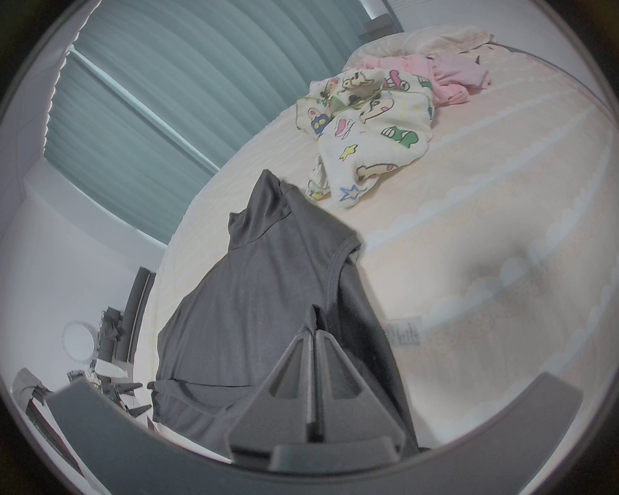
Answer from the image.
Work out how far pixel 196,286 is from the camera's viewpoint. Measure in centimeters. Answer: 33.4
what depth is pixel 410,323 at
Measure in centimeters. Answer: 10.0
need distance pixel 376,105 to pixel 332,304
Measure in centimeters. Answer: 23.8
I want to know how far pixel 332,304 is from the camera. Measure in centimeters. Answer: 12.3
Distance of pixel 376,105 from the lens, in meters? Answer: 0.165
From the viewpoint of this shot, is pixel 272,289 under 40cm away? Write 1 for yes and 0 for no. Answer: 1
